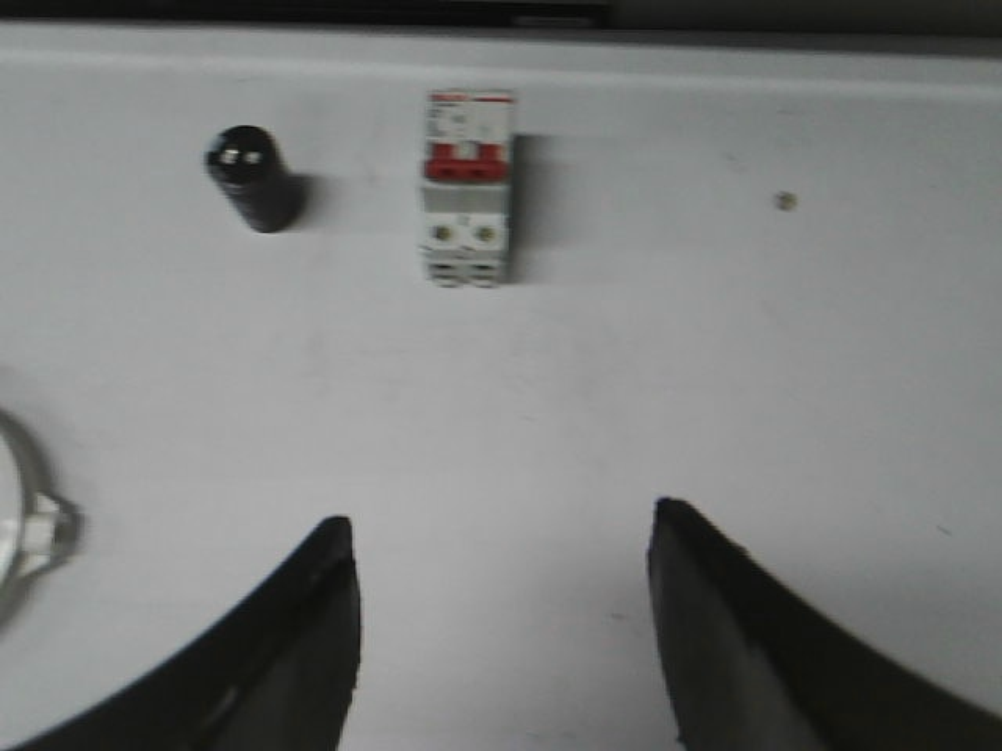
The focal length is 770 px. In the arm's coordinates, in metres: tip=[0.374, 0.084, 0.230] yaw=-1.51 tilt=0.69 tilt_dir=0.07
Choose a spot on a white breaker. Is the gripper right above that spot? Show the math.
White breaker: pixel (467, 136)
Spot straight below the gripper: (519, 605)
Error right in the picture: about -0.016 m
Error up in the picture: about 0.171 m
Picture right, in the arm's axes = (cos(yaw), sin(yaw)) = (cos(-1.51), sin(-1.51)) = (0.061, -0.998)
Picture up, in the arm's axes = (-sin(yaw), cos(yaw)) = (0.998, 0.061)
Move = error right * picture right + error up * picture up = -0.016 * (0.061, -0.998) + 0.171 * (0.998, 0.061) = (0.170, 0.026) m
New position = tip + move = (0.374, 0.084) + (0.170, 0.026) = (0.544, 0.110) m
Length of the move = sqrt(0.170^2 + 0.026^2) = 0.172 m
Lined up (within 0.02 m)? 0.172 >= 0.02, so no
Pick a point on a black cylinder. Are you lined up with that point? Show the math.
Black cylinder: pixel (245, 165)
Spot straight below the gripper: (519, 605)
Error right in the picture: about -0.110 m
Error up in the picture: about 0.175 m
Picture right, in the arm's axes = (cos(yaw), sin(yaw)) = (cos(-1.51), sin(-1.51)) = (0.061, -0.998)
Picture up, in the arm's axes = (-sin(yaw), cos(yaw)) = (0.998, 0.061)
Move = error right * picture right + error up * picture up = -0.110 * (0.061, -0.998) + 0.175 * (0.998, 0.061) = (0.168, 0.120) m
New position = tip + move = (0.374, 0.084) + (0.168, 0.120) = (0.542, 0.204) m
Length of the move = sqrt(0.168^2 + 0.120^2) = 0.206 m
Lined up (within 0.02 m)? 0.206 >= 0.02, so no
